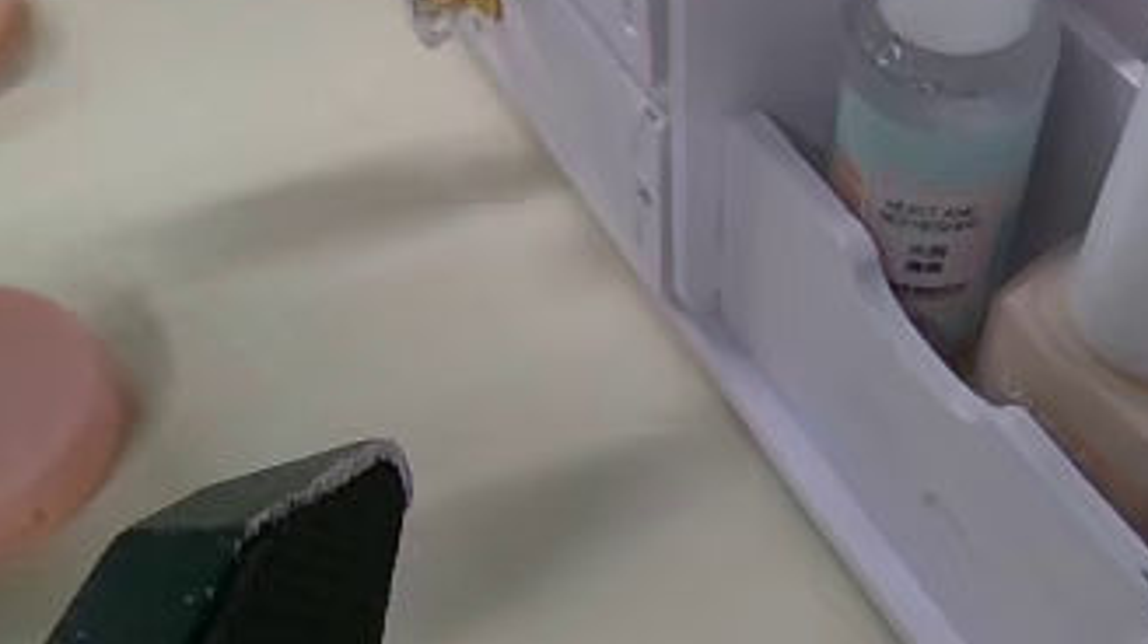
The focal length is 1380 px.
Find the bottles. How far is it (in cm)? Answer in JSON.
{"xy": [971, 40], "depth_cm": 18.0}
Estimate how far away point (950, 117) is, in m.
0.189
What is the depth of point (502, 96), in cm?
30.9
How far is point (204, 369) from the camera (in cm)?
26.1
